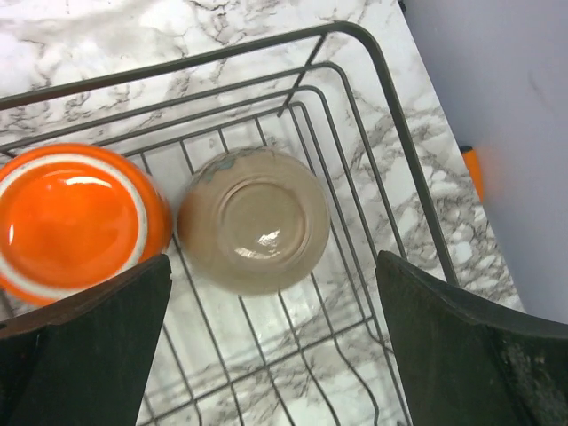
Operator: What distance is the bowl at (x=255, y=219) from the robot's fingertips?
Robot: 5.9 cm
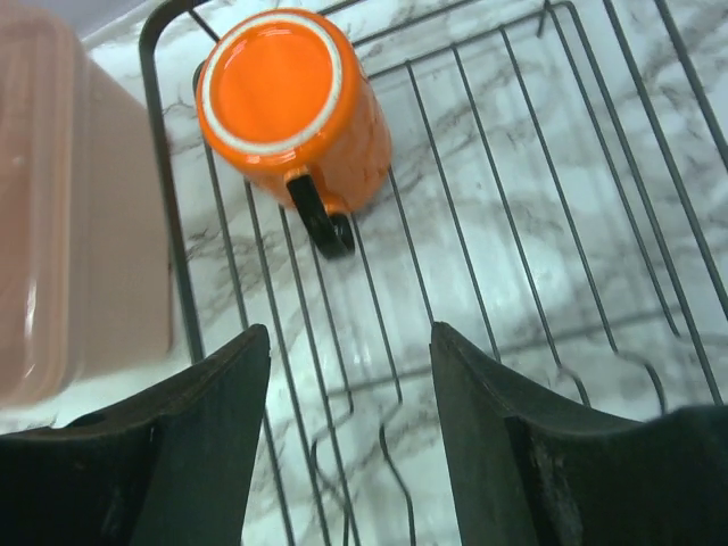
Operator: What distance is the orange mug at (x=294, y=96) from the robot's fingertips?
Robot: 11.9 cm
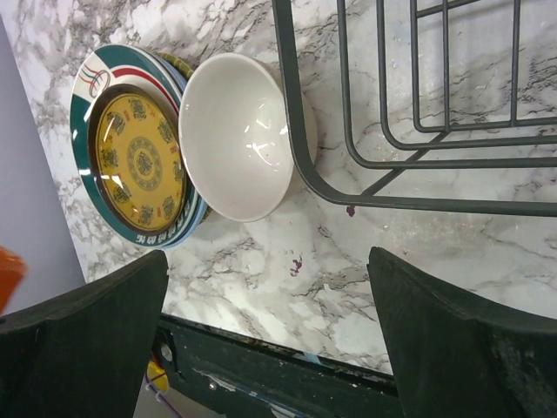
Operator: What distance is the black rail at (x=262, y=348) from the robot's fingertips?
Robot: 26.7 cm
